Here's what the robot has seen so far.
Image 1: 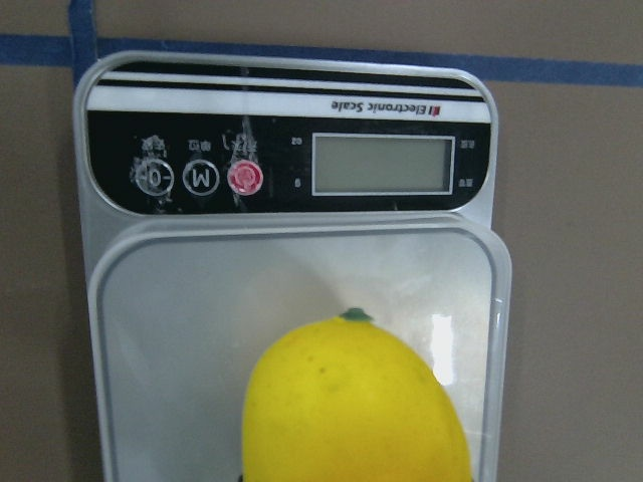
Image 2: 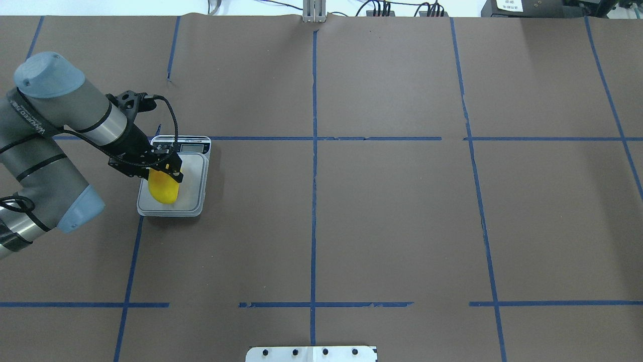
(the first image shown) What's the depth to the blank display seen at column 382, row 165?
Around 0.178 m
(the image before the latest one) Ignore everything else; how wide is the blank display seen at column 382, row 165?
Around 0.023 m
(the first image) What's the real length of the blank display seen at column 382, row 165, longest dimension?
Around 0.056 m
